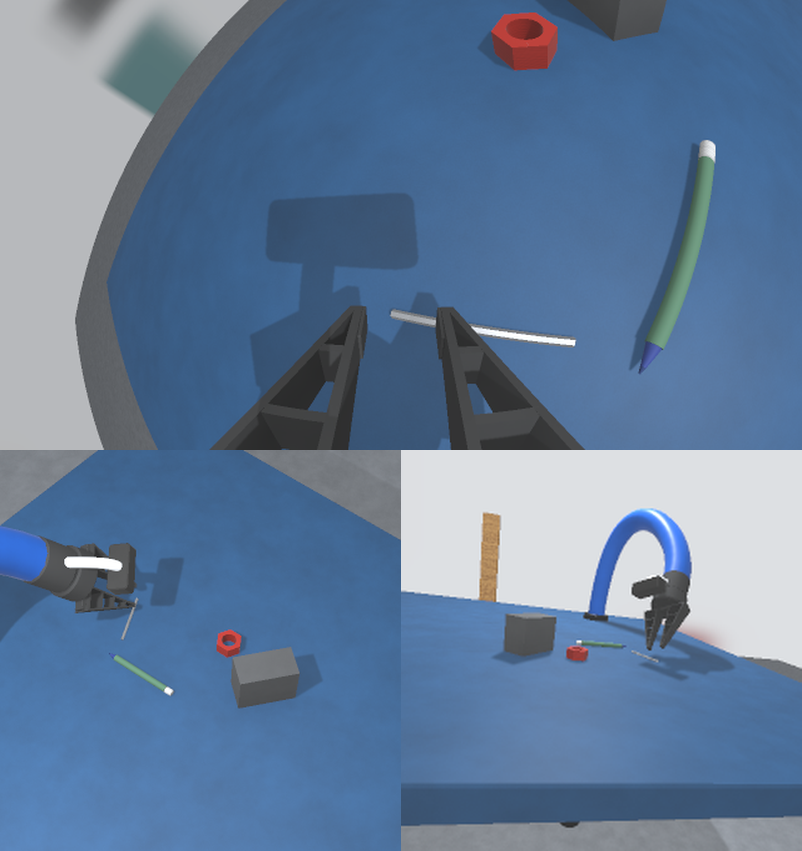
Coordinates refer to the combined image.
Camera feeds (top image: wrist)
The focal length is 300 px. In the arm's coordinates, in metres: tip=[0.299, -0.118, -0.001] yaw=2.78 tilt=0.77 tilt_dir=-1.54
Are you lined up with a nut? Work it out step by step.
Nut: at (525, 50)
Where the gripper would land if it went straight down: (419, 319)
Gap right in the picture ≈ 0.062 m
Gap up in the picture ≈ 0.123 m
Picture right, in the arm's axes = (cos(yaw), sin(yaw)) = (cos(2.78), sin(2.78)) = (-0.935, 0.354)
Picture up, in the arm's axes = (-sin(yaw), cos(yaw)) = (-0.354, -0.935)
Move = gap right × picture right + gap up × picture up = 0.062 × (-0.935, 0.354) + 0.123 × (-0.354, -0.935) = (-0.102, -0.093) m
Target = tip + move = (0.299, -0.118) + (-0.102, -0.093) = (0.197, -0.211) m
Distance to move = √((-0.102)² + (-0.093)²) = 0.138 m
Lined up (within 0.02 m)? 0.138 ≥ 0.02, so no
